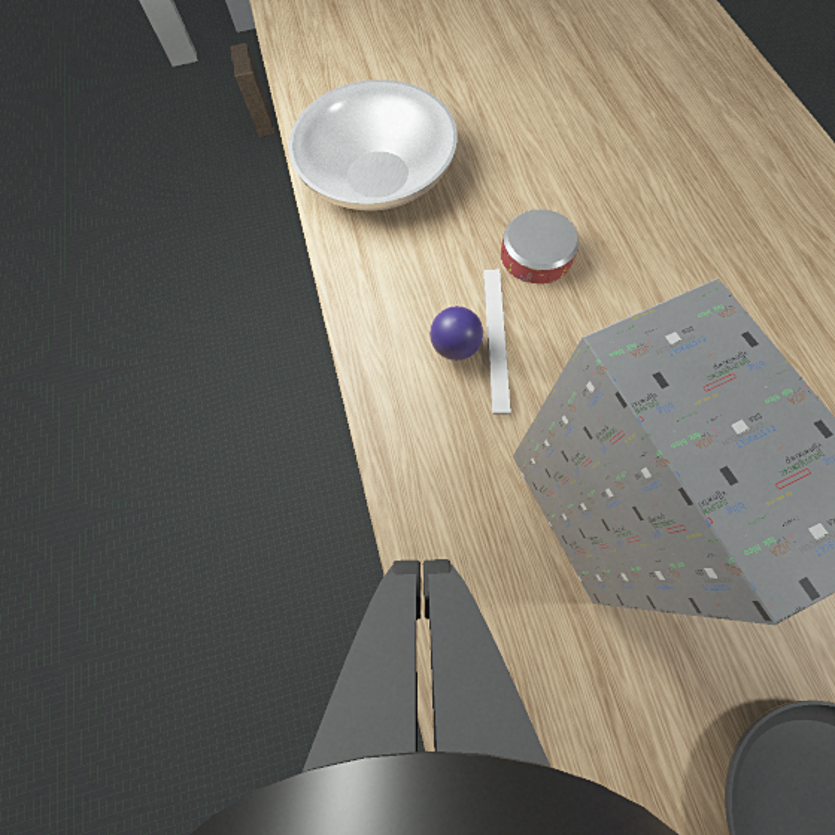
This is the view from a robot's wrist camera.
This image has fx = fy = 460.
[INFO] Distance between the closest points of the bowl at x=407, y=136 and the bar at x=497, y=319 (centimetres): 11.2
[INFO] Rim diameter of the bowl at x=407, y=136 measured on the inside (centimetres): 19.4
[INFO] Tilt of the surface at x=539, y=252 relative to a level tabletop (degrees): 0
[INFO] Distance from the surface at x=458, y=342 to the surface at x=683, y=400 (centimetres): 25.9
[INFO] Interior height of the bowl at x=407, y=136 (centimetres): 5.2
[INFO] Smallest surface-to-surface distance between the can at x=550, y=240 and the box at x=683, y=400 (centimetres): 17.1
